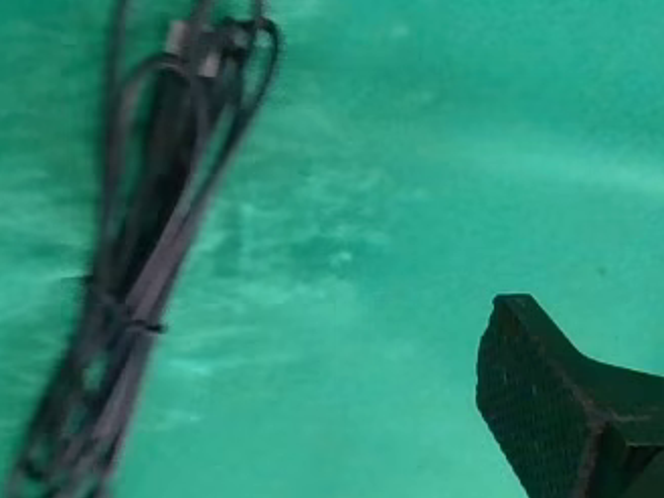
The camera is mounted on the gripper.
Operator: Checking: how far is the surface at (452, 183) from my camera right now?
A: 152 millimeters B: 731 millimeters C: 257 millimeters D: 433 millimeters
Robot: C
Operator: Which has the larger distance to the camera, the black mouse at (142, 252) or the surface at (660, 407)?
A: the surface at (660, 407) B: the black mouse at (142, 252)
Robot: B
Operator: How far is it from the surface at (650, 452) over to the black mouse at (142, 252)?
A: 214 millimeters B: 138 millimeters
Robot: B
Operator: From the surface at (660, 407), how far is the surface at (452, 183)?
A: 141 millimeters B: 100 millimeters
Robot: A
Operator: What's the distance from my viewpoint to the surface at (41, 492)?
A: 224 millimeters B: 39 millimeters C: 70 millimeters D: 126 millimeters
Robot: A
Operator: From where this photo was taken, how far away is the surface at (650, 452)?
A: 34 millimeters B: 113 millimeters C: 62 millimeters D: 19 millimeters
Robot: B
